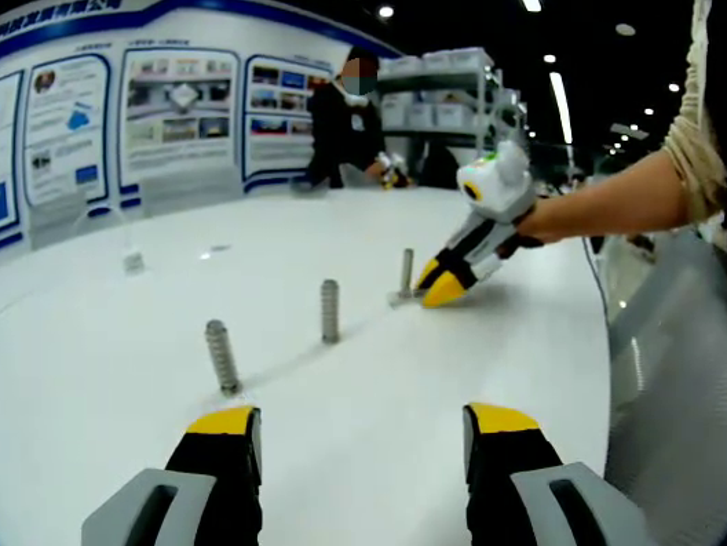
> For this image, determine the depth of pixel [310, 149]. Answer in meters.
2.568
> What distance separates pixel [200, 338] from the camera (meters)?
0.243
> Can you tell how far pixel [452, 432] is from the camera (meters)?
0.165
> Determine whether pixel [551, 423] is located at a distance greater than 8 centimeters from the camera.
yes
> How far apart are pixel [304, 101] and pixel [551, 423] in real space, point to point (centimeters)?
283.4
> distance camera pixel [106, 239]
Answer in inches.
22.3
